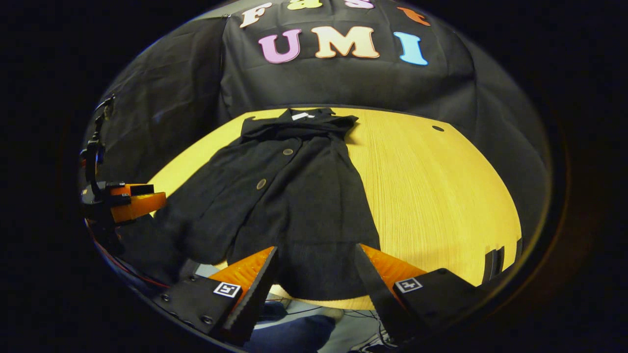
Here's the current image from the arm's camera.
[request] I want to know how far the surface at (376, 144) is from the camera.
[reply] 36.6 centimetres
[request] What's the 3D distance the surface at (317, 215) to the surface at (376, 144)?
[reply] 27.5 centimetres
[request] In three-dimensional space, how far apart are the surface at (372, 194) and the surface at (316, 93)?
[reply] 86.6 centimetres
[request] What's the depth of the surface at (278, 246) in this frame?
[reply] 18.8 centimetres
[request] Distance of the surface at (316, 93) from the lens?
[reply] 79.7 centimetres
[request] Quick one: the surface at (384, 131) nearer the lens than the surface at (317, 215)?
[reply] no
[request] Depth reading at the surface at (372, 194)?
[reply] 24.5 centimetres
